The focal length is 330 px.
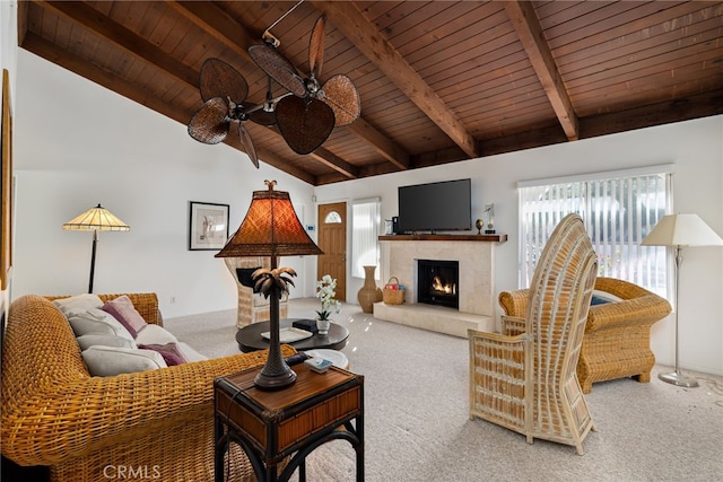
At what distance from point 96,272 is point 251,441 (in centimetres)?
468

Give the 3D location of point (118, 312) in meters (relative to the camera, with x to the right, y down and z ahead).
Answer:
(-1.91, 0.56, 2.57)

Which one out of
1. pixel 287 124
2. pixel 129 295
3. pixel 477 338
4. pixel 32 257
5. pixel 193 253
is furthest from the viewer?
pixel 193 253

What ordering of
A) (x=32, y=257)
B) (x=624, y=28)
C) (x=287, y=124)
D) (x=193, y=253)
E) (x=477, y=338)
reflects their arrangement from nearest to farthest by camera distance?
(x=287, y=124) → (x=477, y=338) → (x=624, y=28) → (x=32, y=257) → (x=193, y=253)

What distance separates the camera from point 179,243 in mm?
5195

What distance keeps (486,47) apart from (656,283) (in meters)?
2.90

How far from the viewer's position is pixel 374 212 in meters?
6.02

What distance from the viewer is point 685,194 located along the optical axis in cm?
318

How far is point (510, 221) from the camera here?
4.38m

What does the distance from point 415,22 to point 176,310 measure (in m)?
5.04

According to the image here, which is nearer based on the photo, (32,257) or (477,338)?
(477,338)

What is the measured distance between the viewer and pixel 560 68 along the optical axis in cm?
316

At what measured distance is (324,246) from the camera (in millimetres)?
6961

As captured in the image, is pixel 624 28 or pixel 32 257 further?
pixel 32 257

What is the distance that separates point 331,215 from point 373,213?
46.3 inches

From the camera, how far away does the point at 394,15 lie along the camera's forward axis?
2887 mm

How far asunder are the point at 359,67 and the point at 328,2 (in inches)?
39.3

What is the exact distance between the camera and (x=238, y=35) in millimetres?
3301

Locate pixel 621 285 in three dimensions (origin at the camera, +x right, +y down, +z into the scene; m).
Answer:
(2.63, 0.45, 3.32)

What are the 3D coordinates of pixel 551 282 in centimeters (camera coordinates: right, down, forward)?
(109, 24, 189)

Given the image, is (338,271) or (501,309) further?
(338,271)

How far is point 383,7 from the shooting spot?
9.30 ft

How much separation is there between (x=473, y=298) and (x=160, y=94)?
5.37 metres
